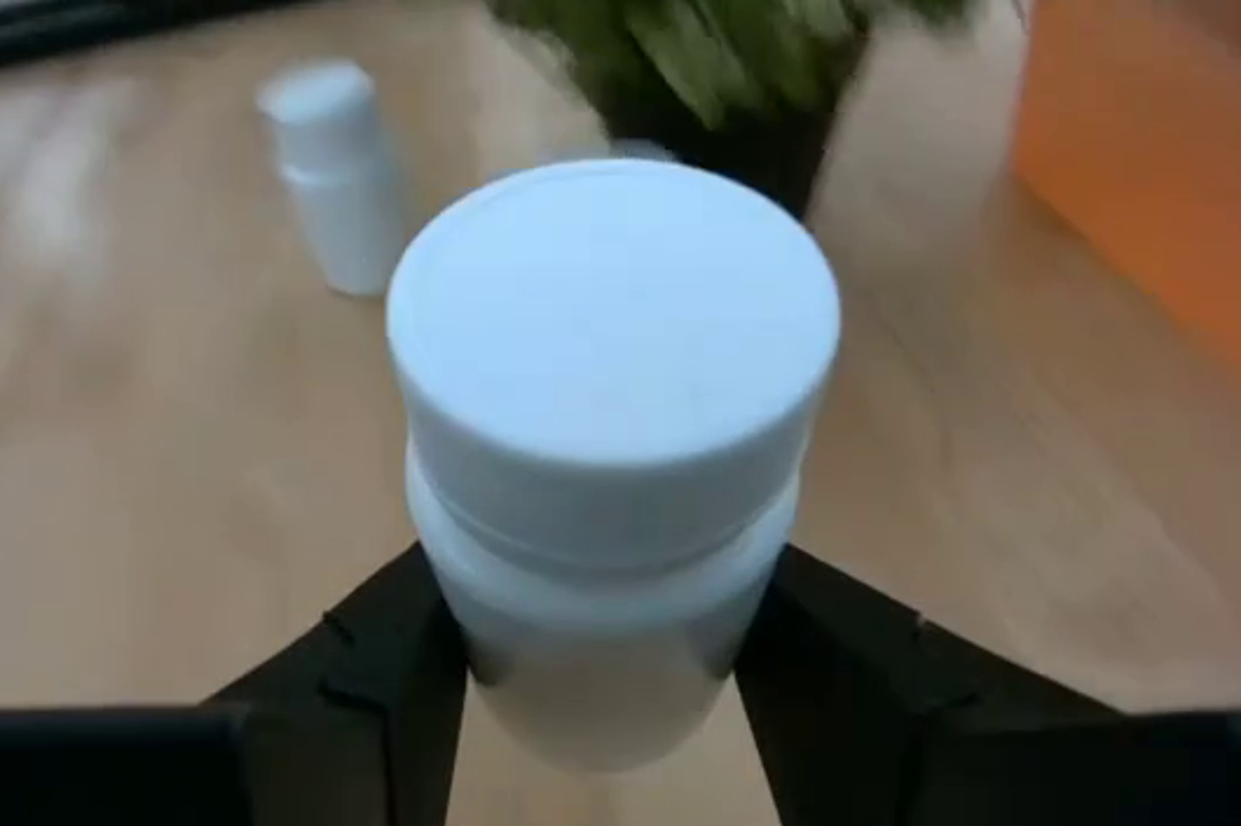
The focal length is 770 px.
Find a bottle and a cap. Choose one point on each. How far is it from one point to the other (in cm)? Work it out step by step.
Bottle: at (612, 317), depth ≈ 5.9 cm
Cap: at (314, 104), depth ≈ 23.7 cm
Offset across the image ≈ 11.6 cm
Depth offset = 23.7 - 5.9 = 17.8 cm
Total distance = √(offset across the image² + depth offset²) = √(11.6² + 17.8²) = 21.2 cm
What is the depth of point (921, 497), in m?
0.195
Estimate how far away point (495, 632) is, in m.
0.074
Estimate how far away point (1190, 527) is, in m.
0.178
